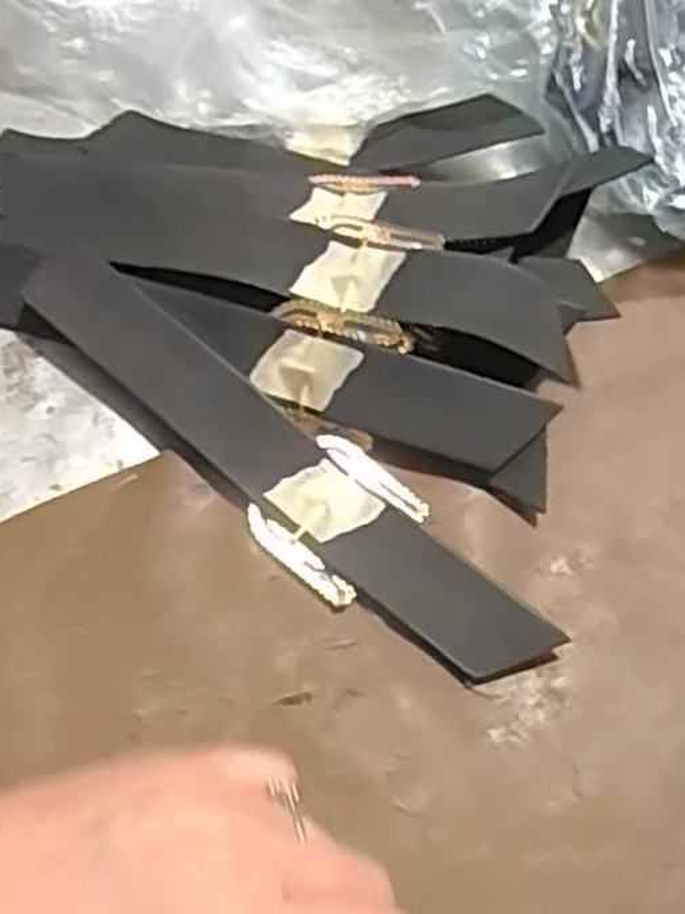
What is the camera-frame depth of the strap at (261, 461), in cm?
32.6
